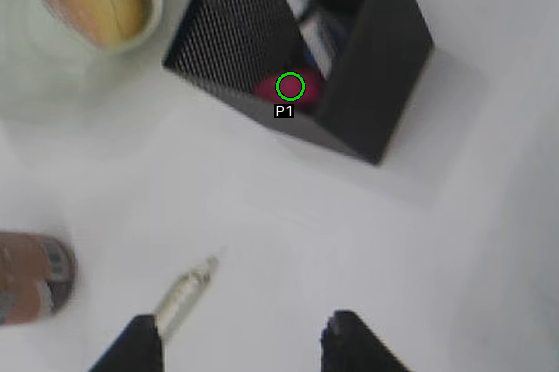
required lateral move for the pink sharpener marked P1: Right.
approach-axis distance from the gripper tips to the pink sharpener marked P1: 19 centimeters.
